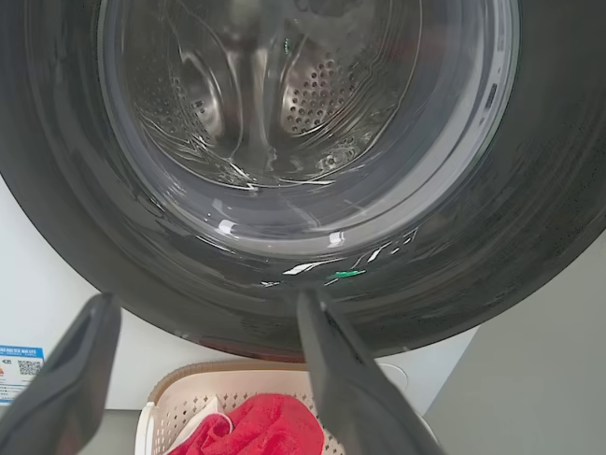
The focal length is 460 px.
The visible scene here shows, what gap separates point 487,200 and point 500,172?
28 mm

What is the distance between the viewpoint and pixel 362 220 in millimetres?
482

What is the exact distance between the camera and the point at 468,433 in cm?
77.2

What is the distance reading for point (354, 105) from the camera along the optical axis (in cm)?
44.8

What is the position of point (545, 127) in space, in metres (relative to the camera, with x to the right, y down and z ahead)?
(0.200, -0.082, 0.416)

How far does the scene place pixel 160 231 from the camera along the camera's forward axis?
423mm

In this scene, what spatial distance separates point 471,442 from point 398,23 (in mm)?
657

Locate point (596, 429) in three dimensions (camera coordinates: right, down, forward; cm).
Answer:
(53.7, 37.3, 89.2)

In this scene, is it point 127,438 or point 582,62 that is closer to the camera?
point 582,62

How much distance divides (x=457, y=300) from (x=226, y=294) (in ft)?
0.749

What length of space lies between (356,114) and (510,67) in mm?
129

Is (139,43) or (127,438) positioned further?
(127,438)

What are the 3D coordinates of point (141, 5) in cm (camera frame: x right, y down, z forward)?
(-12.5, -17.4, 34.5)

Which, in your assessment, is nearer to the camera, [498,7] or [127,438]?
[498,7]

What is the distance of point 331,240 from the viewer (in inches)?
19.19

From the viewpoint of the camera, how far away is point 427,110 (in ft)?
1.461

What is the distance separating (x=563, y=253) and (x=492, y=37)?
0.647 ft

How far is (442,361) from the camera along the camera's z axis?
569 millimetres

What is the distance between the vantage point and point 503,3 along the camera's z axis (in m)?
0.382

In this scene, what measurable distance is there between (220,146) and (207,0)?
127mm

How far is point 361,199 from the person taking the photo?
0.479m
